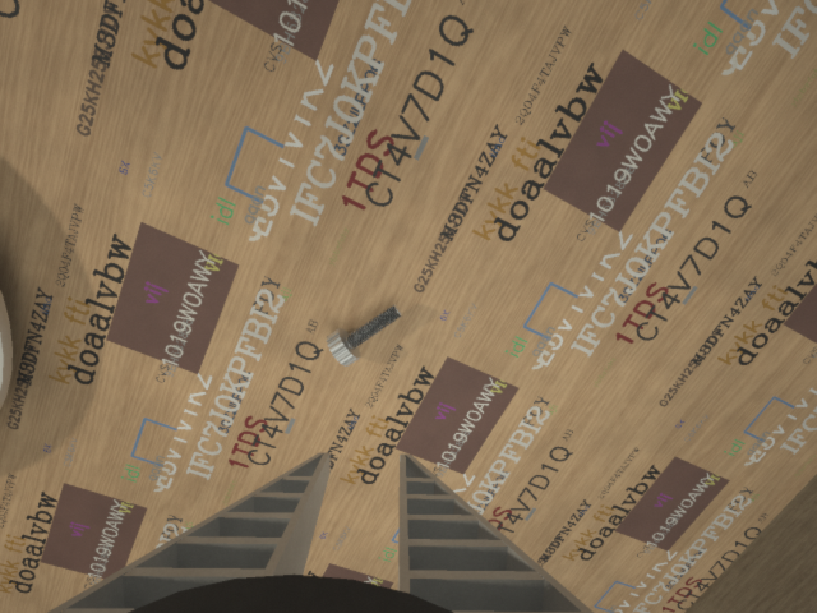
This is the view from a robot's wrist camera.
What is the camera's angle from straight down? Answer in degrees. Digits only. 18
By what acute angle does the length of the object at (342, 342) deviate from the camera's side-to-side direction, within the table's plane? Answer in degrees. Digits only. 35
